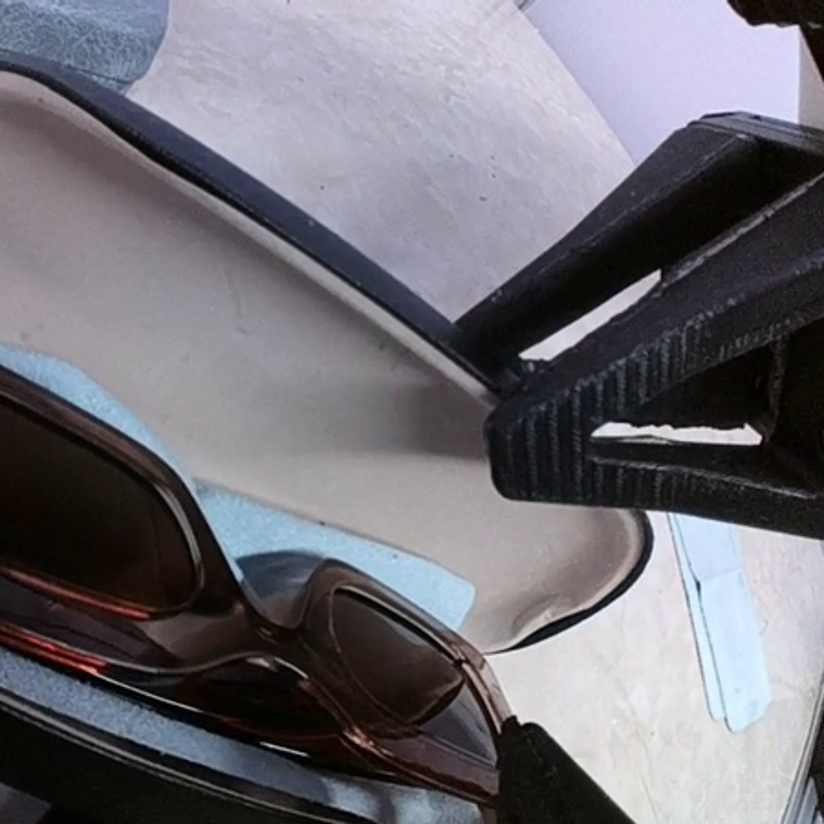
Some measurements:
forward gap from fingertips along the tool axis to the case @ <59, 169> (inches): 1
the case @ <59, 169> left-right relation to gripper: left
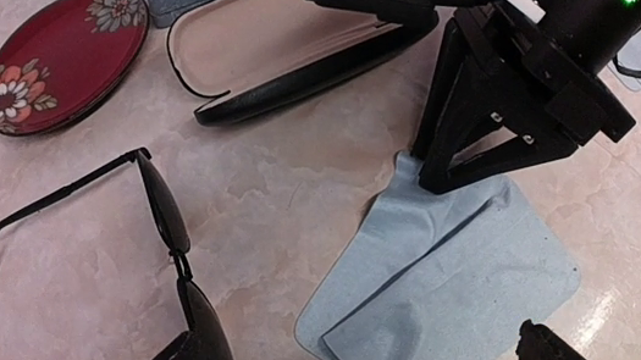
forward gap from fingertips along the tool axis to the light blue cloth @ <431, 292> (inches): 3
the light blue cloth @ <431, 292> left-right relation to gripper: right
